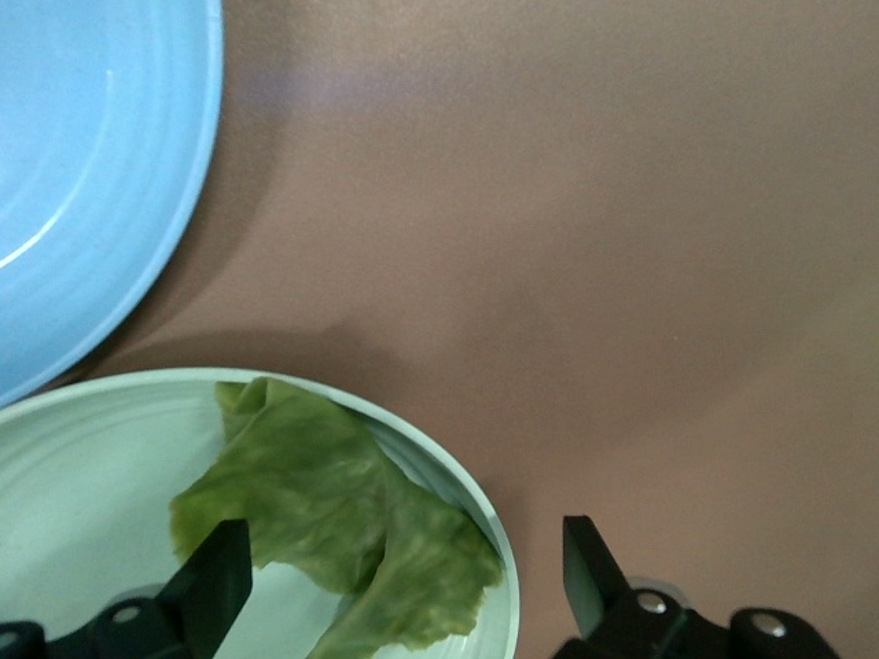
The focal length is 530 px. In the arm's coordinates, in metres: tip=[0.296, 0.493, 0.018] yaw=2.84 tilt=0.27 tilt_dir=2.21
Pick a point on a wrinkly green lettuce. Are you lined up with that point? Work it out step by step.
Wrinkly green lettuce: at (327, 504)
Going straight down, the gripper lands at: (407, 525)
Error right in the picture ≈ -0.024 m
Error up in the picture ≈ 0.016 m
Picture right, in the arm's axes = (cos(yaw), sin(yaw)) = (cos(2.84), sin(2.84)) = (-0.955, 0.297)
Picture up, in the arm's axes = (-sin(yaw), cos(yaw)) = (-0.297, -0.955)
Move = error right * picture right + error up * picture up = -0.024 * (-0.955, 0.297) + 0.016 * (-0.297, -0.955) = (0.018, -0.022) m
New position = tip + move = (0.296, 0.493) + (0.018, -0.022) = (0.314, 0.471) m
Length of the move = sqrt(0.018^2 + (-0.022)^2) = 0.028 m
Lined up (within 0.02 m)? 0.028 >= 0.02, so no
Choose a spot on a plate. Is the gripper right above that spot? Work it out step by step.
Plate: at (99, 453)
Going straight down, the gripper lands at: (407, 525)
Error right in the picture ≈ -0.088 m
Error up in the picture ≈ 0.026 m
Picture right, in the arm's axes = (cos(yaw), sin(yaw)) = (cos(2.84), sin(2.84)) = (-0.955, 0.297)
Picture up, in the arm's axes = (-sin(yaw), cos(yaw)) = (-0.297, -0.955)
Move = error right * picture right + error up * picture up = -0.088 * (-0.955, 0.297) + 0.026 * (-0.297, -0.955) = (0.076, -0.051) m
New position = tip + move = (0.296, 0.493) + (0.076, -0.051) = (0.372, 0.442) m
Length of the move = sqrt(0.076^2 + (-0.051)^2) = 0.092 m
Lined up (within 0.02 m)? 0.092 >= 0.02, so no
